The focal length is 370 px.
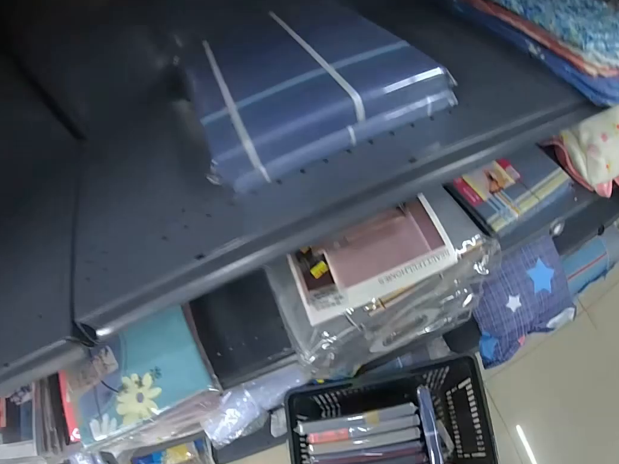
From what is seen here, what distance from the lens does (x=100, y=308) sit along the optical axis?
312 millimetres

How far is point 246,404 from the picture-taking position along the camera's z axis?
31.89 inches

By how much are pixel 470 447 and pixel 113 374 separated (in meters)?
0.836

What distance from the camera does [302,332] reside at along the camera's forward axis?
47.8cm

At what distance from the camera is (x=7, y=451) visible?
18.44 inches

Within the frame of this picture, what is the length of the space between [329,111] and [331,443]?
65.6 cm

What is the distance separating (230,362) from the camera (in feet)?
1.973

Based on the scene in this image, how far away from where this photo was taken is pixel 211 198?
36.4cm

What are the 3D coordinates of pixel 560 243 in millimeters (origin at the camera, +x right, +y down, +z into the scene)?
(718, 16, 863)

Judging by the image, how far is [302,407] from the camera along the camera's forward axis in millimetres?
871

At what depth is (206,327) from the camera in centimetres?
66.3

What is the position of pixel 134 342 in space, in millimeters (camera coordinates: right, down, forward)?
(-294, 184, 547)

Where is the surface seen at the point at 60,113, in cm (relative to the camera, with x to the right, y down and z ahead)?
(-37.3, -19.2, 44.3)

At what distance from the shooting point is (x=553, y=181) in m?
0.617

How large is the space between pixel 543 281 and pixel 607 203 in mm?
488
